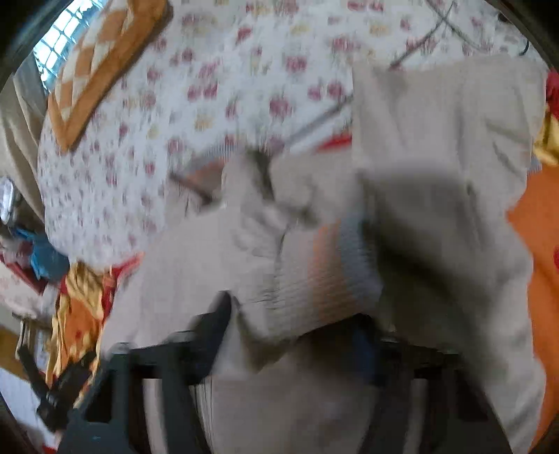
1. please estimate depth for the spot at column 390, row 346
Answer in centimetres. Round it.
Somewhere near 7 cm.
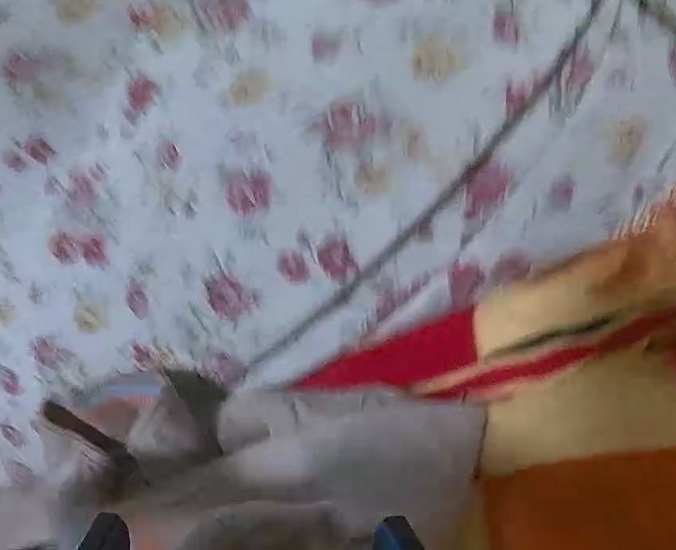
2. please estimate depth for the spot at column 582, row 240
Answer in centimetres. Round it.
Somewhere near 23 cm.
